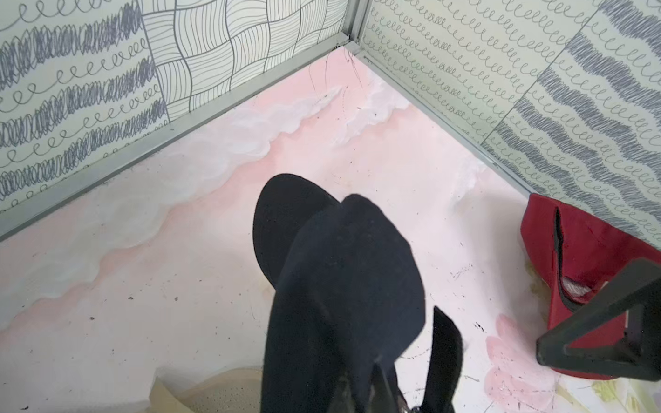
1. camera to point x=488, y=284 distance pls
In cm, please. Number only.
40.8
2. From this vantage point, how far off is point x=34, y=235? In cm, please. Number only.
33.1
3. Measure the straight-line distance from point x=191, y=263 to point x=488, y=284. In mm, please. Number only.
367
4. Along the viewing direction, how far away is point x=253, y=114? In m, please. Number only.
0.459
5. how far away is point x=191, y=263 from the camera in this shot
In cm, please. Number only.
34.4
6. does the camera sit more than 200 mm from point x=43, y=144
Yes.
